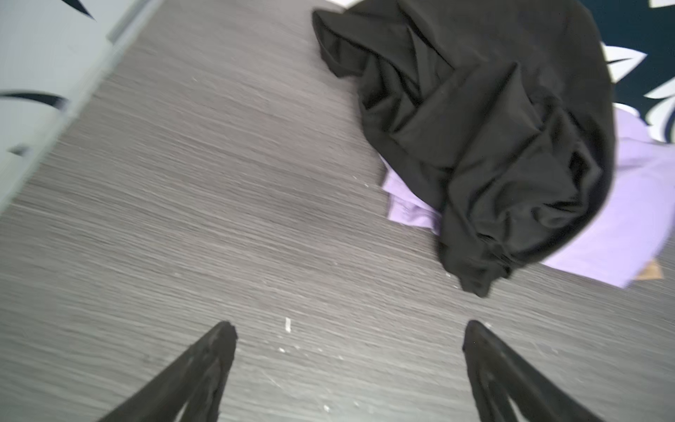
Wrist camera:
need distance the crumpled black garment @ [474, 127] to the lavender cloth @ [621, 218]
(in inches) Tell me briefly.
I'd say 8.9 inches.

Along the viewing direction, how far away is the lavender cloth @ [621, 218], in inches? Tell me briefly.
10.5 inches, roughly.

Which object, the spot at [499, 196] or the spot at [359, 136], has more distance to the camera? Tell me briefly.
The spot at [359, 136] is more distant.

Camera distance of the crumpled black garment @ [474, 127], in inches? Tell me briefly.
Roughly 8.1 inches.

Identify whichever of the spot at [83, 158] and the spot at [266, 14] lies farther from the camera. Tell me briefly.
The spot at [266, 14] sits farther back.

Give the depth of the spot at [78, 259] relative to the camera. (in inches) Tell me briefly.
Close to 7.4 inches.

Let me know the depth of the spot at [484, 38]. (in inches) Tell me briefly.
That's 9.5 inches.

